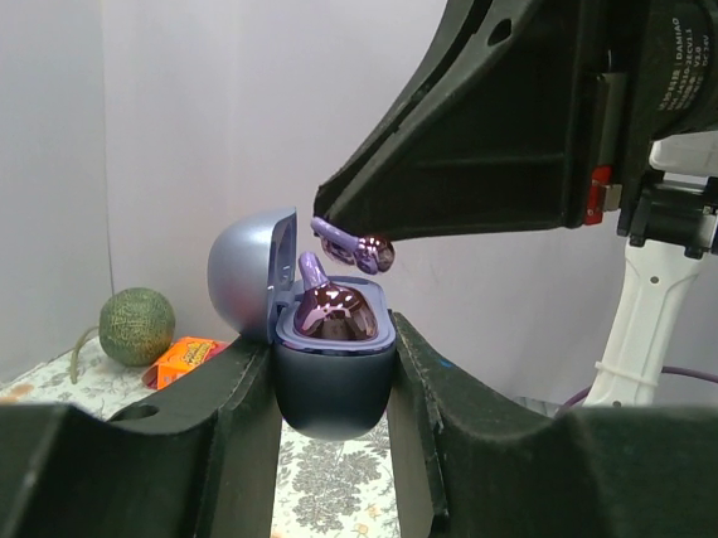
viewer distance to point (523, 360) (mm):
772
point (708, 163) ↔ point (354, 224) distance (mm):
378
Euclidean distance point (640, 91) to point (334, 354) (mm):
127
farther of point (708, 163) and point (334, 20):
point (334, 20)
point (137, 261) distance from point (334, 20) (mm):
539
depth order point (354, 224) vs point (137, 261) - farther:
point (137, 261)
